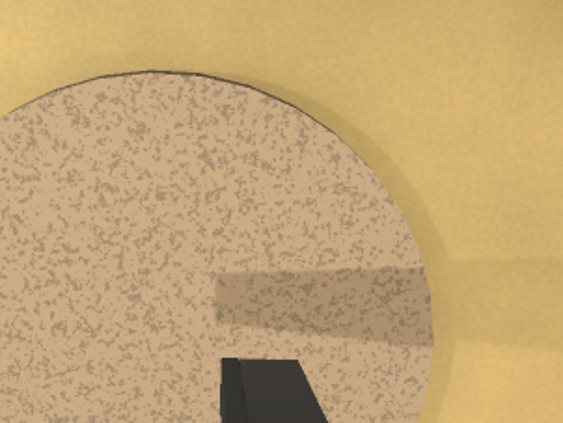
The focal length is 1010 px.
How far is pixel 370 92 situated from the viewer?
15.5 centimetres

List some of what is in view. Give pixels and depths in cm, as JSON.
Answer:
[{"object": "coaster", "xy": [140, 306], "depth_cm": 15.6}]

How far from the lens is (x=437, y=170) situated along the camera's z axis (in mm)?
159

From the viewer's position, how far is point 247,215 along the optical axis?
0.505ft

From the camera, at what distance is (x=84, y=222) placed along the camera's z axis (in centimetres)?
15.2

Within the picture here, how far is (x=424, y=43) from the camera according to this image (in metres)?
0.154

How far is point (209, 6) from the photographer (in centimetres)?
15.0
